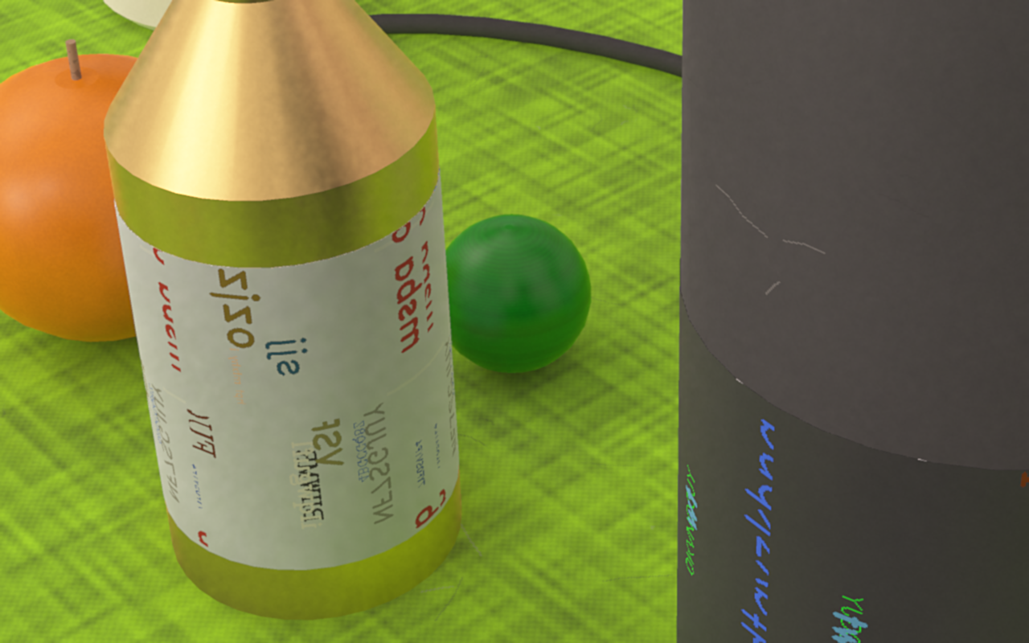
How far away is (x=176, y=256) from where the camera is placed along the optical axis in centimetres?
44.0

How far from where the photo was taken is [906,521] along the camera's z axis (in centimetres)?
29.2

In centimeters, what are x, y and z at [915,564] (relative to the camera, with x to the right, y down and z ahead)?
(5.4, 3.2, 29.6)

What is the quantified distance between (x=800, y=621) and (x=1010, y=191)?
0.265 feet

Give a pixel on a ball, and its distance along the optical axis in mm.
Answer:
[515,292], 535 mm

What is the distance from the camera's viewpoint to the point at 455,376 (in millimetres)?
561

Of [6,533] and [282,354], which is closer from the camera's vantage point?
[282,354]

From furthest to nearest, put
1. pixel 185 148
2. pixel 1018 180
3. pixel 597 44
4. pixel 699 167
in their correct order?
pixel 597 44
pixel 185 148
pixel 699 167
pixel 1018 180

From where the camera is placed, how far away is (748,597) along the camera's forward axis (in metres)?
0.32

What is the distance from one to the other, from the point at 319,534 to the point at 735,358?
0.20m

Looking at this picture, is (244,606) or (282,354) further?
(244,606)

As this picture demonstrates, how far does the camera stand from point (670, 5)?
2.362 feet

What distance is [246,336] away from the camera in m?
0.45

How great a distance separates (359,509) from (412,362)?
0.116 ft

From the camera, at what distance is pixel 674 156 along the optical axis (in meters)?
0.64

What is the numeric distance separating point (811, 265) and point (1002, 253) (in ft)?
0.08

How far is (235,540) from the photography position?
48.1 cm

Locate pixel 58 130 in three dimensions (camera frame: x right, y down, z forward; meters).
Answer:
(-0.111, -0.046, 0.538)
